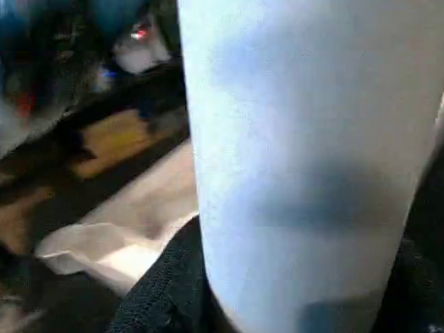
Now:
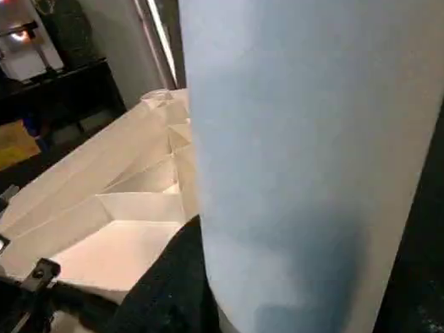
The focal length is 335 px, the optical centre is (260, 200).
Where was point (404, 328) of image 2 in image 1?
on the gripper
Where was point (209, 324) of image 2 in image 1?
on the gripper
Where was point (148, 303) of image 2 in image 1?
on the gripper
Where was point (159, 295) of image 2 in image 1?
on the gripper
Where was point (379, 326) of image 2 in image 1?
on the gripper
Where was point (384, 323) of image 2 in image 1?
on the gripper
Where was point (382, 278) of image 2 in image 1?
on the gripper
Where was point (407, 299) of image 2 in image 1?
on the gripper
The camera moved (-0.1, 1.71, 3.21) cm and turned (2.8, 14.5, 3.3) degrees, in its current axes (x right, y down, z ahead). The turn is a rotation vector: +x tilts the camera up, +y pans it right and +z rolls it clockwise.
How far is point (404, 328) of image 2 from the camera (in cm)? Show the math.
Same point in image 1: it moves with the camera, so can't triangulate
Estimated depth ≈ 6.7 cm
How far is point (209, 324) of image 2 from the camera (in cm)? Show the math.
Same point in image 1: it moves with the camera, so can't triangulate
Estimated depth ≈ 7.2 cm
